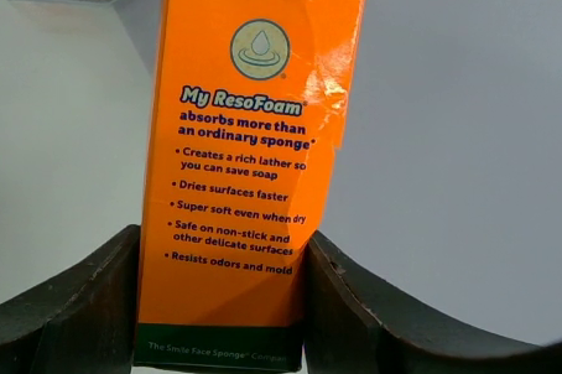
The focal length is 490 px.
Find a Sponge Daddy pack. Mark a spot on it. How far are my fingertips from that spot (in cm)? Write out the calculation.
Where the fingertips would meet: at (218, 234), depth ≈ 14.9 cm
Sponge Daddy pack: at (256, 65), depth ≈ 11.4 cm
Forward = object depth - fingertip depth = 11.4 - 14.9 = -3.5 cm
Right of the fingertips ≈ 1.0 cm
Down from the fingertips ≈ -4.4 cm
Total distance = sqrt(forward^2 + right^2 + down^2) = sqrt((-3.5)^2 + 1.0^2 + (-4.4)^2) = 5.7 cm
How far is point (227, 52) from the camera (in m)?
0.113
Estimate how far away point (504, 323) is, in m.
0.693
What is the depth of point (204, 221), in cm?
11.8
